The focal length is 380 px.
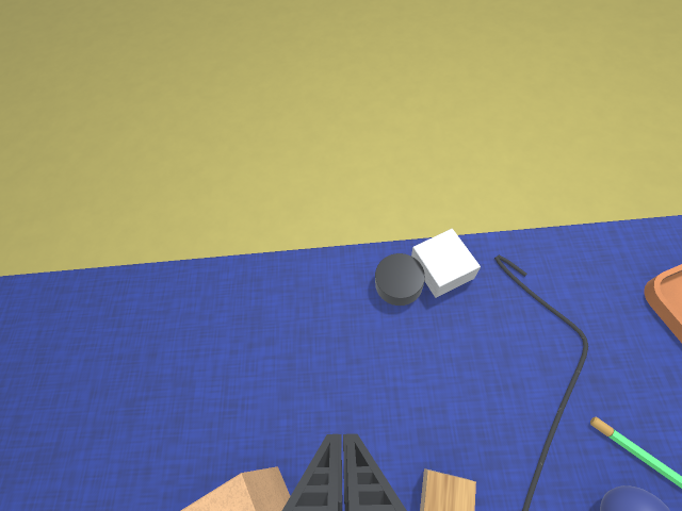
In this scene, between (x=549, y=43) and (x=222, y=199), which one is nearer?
(x=222, y=199)

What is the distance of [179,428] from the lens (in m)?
0.329

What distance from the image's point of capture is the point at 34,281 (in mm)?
413

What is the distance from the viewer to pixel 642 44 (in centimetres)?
154.5

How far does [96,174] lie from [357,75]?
114.4cm

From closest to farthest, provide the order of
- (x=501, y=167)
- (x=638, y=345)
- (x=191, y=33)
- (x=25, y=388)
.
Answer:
(x=638, y=345) < (x=25, y=388) < (x=501, y=167) < (x=191, y=33)

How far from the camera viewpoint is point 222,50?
1790mm

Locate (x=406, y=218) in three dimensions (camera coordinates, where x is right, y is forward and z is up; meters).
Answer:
(0.221, 1.272, 0.124)

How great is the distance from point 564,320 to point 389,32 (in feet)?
5.799

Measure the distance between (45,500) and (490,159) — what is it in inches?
55.58

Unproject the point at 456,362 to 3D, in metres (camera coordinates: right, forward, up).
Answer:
(0.102, 0.333, -0.094)

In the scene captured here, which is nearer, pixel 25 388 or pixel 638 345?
pixel 638 345

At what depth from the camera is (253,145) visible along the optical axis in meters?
1.492

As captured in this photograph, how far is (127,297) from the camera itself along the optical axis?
39.3cm

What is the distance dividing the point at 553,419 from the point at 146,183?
5.011 feet

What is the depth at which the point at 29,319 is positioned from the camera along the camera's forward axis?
0.392 metres

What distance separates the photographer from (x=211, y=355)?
1.170 ft
